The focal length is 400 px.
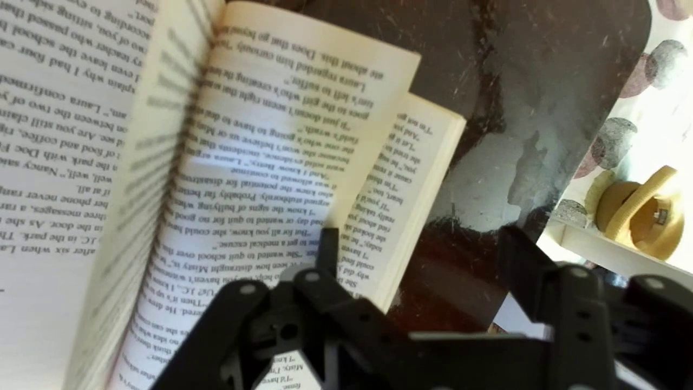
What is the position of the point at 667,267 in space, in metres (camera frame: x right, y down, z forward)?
(0.493, 0.109, 0.617)

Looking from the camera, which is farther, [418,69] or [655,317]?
[418,69]

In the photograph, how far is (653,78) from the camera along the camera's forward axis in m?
1.096

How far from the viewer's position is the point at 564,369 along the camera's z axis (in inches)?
2.94

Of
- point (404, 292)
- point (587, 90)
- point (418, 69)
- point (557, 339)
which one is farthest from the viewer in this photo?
point (587, 90)

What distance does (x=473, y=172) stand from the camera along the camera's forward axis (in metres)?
0.290

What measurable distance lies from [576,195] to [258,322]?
117.7cm

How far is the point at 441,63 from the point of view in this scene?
24.9 cm

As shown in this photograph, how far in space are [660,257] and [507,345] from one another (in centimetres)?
133.8

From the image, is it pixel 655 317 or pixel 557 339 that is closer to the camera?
pixel 557 339

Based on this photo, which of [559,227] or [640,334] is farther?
[559,227]

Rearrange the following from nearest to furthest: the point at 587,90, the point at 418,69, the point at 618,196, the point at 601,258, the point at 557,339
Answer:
the point at 557,339 → the point at 418,69 → the point at 587,90 → the point at 601,258 → the point at 618,196

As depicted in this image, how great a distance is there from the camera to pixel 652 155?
1182 millimetres

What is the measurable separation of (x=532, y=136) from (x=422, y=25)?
138mm

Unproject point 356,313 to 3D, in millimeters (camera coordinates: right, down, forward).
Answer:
(2, 28, 95)

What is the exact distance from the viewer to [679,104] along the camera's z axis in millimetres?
1173

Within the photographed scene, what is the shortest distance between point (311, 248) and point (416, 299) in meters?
0.155

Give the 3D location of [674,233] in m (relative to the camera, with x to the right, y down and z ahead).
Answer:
(0.906, 0.099, 1.110)

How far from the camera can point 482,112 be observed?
0.278 metres

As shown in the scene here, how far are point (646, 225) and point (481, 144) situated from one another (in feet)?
3.633

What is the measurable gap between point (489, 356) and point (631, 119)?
1.283m

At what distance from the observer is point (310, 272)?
0.121 m

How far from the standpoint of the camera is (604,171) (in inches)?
43.63
